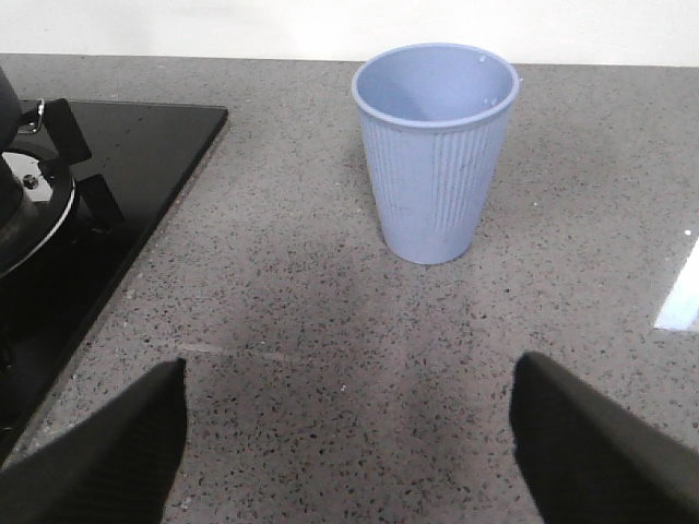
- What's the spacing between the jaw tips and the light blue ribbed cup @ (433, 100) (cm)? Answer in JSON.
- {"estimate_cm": 23.6}
